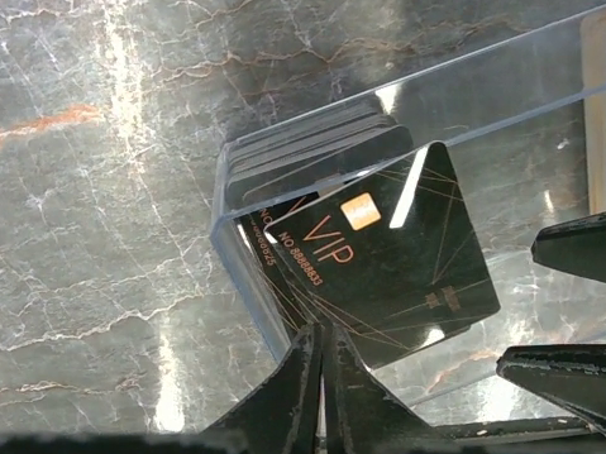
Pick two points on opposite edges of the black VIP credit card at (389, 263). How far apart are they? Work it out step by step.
Real size ≈ 5.5 cm
Endpoints: (309, 302), (471, 225)
Size in the image = √((471 − 309)² + (302 − 225)²) = 179 px
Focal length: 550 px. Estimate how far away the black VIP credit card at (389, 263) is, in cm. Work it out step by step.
Depth = focal length × real size ÷ size in the image = 550 × 5.5 ÷ 179 = 16.9 cm
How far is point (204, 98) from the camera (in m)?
0.188
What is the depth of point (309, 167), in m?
0.153
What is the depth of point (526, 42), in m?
0.195
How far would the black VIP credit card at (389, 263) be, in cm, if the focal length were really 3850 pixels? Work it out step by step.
Depth = focal length × real size ÷ size in the image = 3850 × 5.5 ÷ 179 = 118.3 cm
